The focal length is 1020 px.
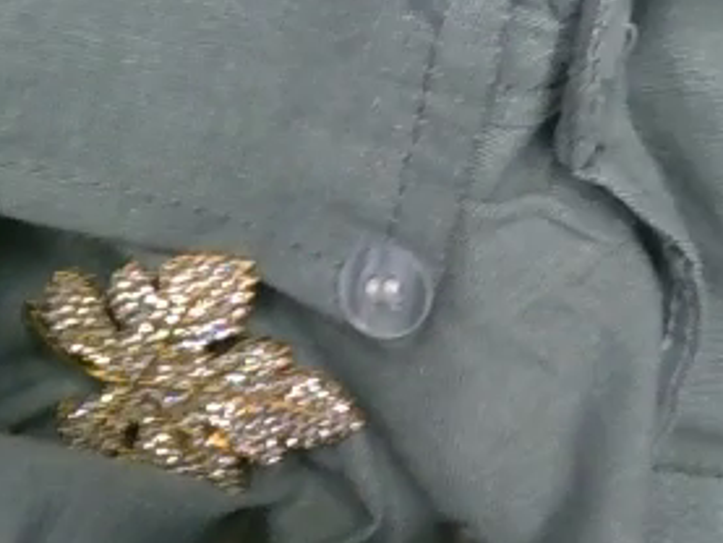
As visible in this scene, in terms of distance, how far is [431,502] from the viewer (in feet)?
0.449

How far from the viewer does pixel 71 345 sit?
5.47 inches

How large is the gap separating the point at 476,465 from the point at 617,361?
2.4cm

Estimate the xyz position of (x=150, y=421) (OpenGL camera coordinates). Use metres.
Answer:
(-0.028, -0.020, -0.137)

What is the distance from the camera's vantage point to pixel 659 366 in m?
0.137

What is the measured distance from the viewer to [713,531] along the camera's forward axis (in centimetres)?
15.2

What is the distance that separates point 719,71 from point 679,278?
3.2 centimetres

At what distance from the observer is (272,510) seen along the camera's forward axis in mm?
137

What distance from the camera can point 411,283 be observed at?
0.129 m

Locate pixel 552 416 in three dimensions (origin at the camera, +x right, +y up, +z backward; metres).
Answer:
(0.025, -0.019, -0.134)

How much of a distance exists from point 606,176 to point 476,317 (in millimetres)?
25

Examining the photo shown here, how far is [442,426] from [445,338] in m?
0.012

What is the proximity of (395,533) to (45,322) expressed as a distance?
5.6 cm

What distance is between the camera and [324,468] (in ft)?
0.458

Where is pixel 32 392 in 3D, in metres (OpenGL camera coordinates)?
(-0.046, -0.017, -0.143)

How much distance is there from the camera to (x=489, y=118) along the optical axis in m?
0.129

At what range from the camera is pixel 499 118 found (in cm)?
13.0
